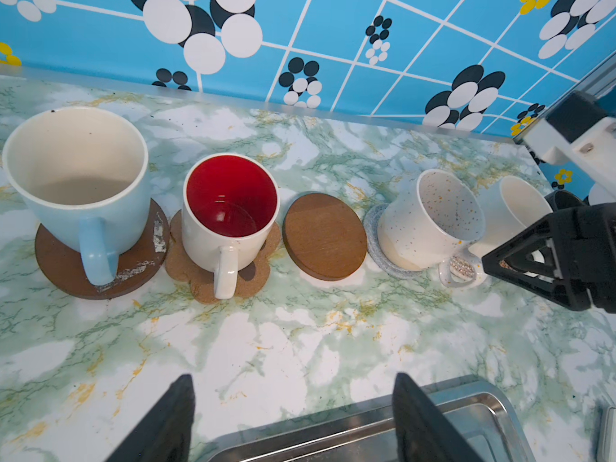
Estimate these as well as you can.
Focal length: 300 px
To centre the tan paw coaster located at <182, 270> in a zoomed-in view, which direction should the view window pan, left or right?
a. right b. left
b
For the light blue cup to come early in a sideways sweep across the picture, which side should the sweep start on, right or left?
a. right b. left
b
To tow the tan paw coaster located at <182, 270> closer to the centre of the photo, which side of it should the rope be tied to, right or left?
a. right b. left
a
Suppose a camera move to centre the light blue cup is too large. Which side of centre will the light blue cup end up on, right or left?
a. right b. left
a
